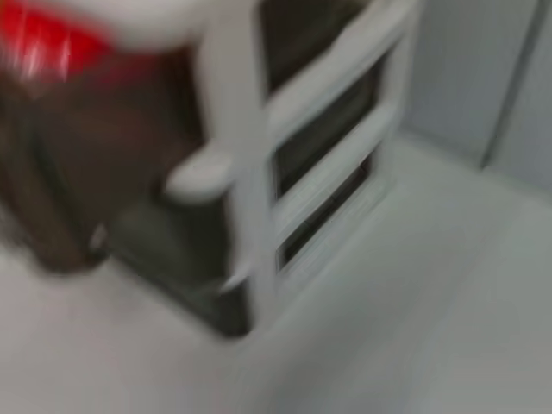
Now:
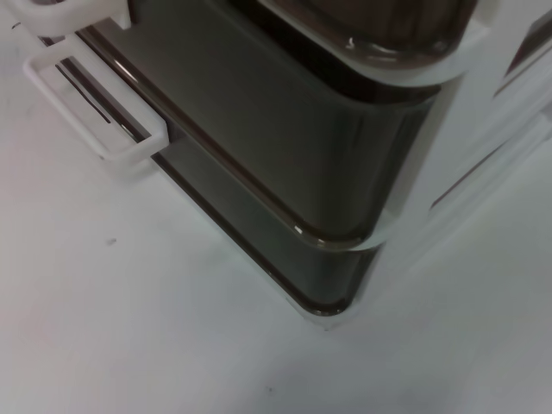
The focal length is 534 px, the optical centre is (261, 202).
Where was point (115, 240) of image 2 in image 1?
[79, 291]
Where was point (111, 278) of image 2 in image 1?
[79, 320]
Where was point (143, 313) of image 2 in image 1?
[106, 343]
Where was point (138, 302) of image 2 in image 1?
[101, 336]
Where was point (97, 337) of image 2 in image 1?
[71, 367]
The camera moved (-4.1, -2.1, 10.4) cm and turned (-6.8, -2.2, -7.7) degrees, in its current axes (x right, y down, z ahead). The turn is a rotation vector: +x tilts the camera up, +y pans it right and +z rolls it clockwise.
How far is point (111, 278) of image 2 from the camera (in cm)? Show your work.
Same point in image 1: (79, 320)
Lens distortion: small
Corrected for the turn = (79, 320) rotated by (6.8, 2.2, 7.7) degrees = (95, 231)
Disparity in y = 231 - 278 = -47 px
Pixels from centre = 231 - 202 = 29 px
Depth = (focal length × move down - pixels from centre × move ahead) / disparity = (534 × (-2.1) - 29 × 10.4) / (-47) = (-1121.4 - 301.6) / (-47) = -1423 / (-47) = 30.3 cm
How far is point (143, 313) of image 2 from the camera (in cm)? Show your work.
Same point in image 1: (106, 343)
Lens distortion: small
Corrected for the turn = (106, 343) rotated by (6.8, 2.2, 7.7) degrees = (118, 256)
Disparity in y = 256 - 313 = -57 px
Pixels from centre = 256 - 202 = 54 px
Depth = (focal length × move down - pixels from centre × move ahead) / disparity = (534 × (-2.1) - 54 × 10.4) / (-57) = (-1121.4 - 561.6) / (-57) = -1683 / (-57) = 29.5 cm
